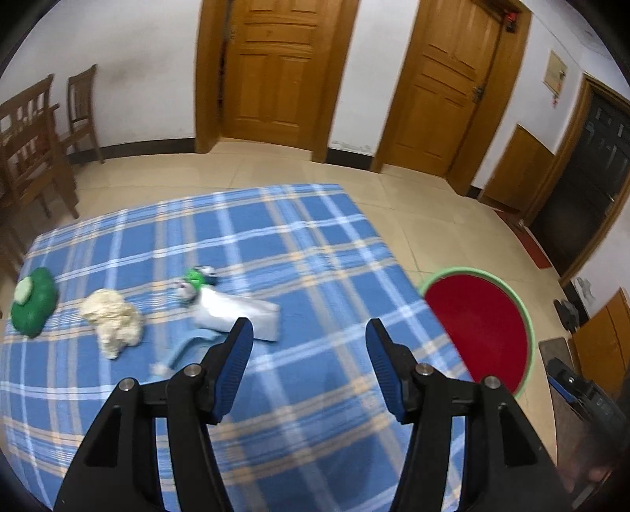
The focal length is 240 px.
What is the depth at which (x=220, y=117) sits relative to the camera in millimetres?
1663

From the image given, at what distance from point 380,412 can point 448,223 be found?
5.338 feet

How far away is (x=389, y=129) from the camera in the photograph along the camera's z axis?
150.1 cm

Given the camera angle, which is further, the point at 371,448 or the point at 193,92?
the point at 193,92

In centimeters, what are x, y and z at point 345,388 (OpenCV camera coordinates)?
(2.8, 10.6, 18.1)

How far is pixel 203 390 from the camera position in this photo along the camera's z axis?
0.067 metres

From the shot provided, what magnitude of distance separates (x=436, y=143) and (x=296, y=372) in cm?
224.9

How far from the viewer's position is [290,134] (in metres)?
1.753

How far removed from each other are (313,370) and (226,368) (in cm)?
12.3

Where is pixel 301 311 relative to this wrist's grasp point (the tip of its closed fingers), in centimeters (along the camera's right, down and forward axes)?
(-1.0, 1.3, 9.5)

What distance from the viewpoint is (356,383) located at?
0.604 feet

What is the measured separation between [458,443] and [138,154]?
232.2 cm

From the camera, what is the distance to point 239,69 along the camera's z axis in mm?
1362

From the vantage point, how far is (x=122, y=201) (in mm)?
1120

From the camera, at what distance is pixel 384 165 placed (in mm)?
1888

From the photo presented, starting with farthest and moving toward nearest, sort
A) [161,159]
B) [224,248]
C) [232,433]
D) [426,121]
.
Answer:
[426,121] > [161,159] > [224,248] > [232,433]

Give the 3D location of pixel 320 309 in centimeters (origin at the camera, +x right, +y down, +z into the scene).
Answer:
(0.8, 4.7, 23.0)

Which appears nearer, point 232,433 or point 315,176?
point 232,433

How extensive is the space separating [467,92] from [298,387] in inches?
92.35

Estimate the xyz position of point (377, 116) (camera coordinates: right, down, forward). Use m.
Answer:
(0.452, -0.993, 1.420)

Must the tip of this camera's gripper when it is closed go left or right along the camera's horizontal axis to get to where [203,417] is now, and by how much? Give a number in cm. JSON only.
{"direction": "left", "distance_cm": 3.5}

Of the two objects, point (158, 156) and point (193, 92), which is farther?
point (158, 156)

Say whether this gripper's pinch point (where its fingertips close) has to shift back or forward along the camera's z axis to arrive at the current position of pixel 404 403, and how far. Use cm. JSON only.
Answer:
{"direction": "back", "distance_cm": 6.6}

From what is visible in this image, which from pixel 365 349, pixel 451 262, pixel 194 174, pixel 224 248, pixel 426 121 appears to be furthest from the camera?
pixel 426 121

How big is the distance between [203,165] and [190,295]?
1.575 m

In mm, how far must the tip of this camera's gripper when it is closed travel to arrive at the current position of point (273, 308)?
76

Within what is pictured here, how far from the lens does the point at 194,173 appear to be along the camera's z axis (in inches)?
54.44
